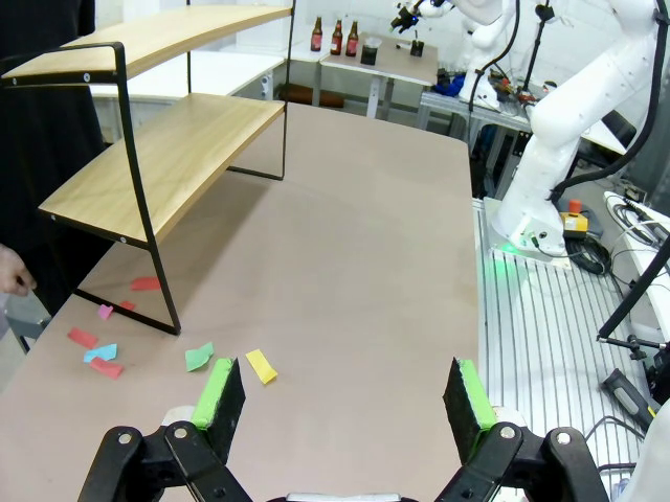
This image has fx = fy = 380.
range to the spot at (327, 429) (inches):
15.7
the shelf @ (157, 157) camera depth (inches):
18.5
the spot at (489, 220) z-depth (inches):
38.7
closer to viewer the spot at (93, 143) vs the spot at (38, 130):
spot at (38, 130)
nearer of the spot at (407, 54) and the spot at (108, 322):
spot at (108, 322)
spatial distance the shelf @ (157, 157) to the spot at (108, 322) (inches):
9.4
depth at the spot at (61, 109) (inches):
19.1
the spot at (407, 54) / the spot at (93, 143) distance (inches):
85.9
